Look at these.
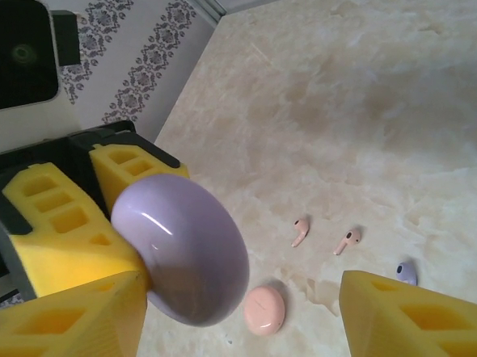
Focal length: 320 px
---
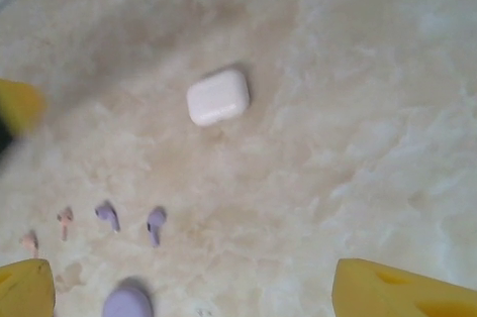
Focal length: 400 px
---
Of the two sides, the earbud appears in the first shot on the right.
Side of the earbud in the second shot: left.
